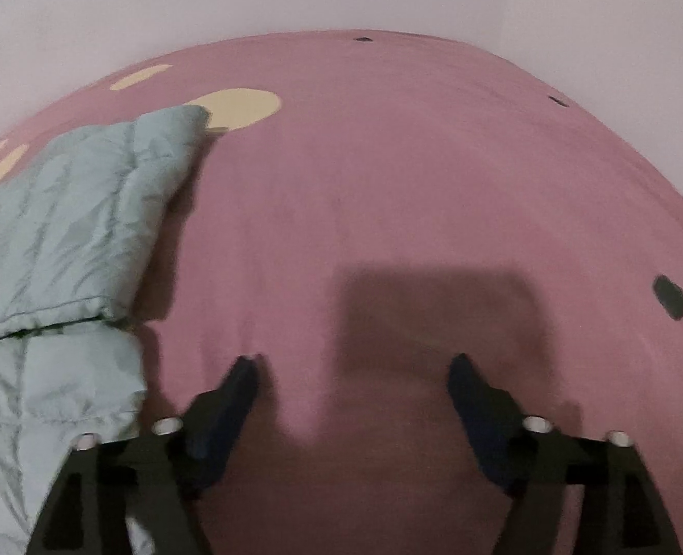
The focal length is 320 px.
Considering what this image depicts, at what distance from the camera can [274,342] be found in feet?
0.393

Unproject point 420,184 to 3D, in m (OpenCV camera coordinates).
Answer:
(0.049, -0.058, 0.186)

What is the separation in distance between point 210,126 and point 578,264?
0.972 ft

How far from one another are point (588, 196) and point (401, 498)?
26.8cm

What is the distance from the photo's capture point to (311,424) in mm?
101

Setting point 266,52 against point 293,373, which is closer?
point 293,373

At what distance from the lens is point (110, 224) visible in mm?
122

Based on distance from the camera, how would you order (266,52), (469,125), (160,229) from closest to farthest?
(160,229) → (469,125) → (266,52)

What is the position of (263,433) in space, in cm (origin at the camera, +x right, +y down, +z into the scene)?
(-2.8, 5.4, 9.8)

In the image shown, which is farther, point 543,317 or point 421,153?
point 421,153

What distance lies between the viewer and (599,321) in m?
0.128

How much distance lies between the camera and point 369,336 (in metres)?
0.123

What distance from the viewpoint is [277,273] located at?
141mm

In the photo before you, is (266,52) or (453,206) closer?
(453,206)

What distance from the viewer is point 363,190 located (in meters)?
0.180

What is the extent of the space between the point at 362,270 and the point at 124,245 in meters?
0.113

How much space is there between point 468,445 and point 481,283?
0.077 metres

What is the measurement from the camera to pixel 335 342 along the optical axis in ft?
0.397

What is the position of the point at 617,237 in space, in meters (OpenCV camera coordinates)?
(0.214, -0.033, 0.174)

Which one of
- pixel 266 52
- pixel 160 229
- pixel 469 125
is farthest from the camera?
pixel 266 52

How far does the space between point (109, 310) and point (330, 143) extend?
17.7 cm

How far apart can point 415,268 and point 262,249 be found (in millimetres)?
74

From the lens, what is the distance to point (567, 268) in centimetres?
15.0
